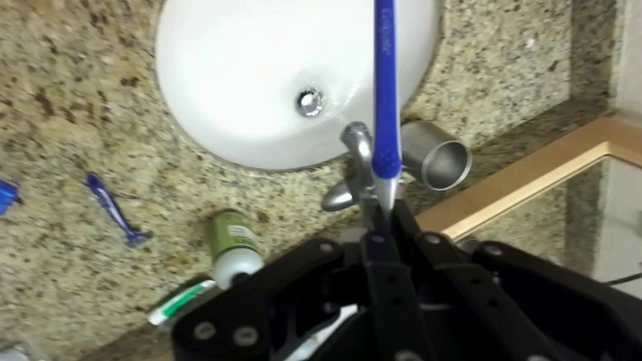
Are the camera and the cup at (x=426, y=145) separated by more than 100 centimetres?
no

What depth would a depth sensor at the camera report for the blue toothbrush at (x=386, y=91)? Tell me briefly.
Depth: 15.5 centimetres.

Find the distance between pixel (x=437, y=253) and the camera. Tell me briefly.
Maybe 12.0 centimetres.

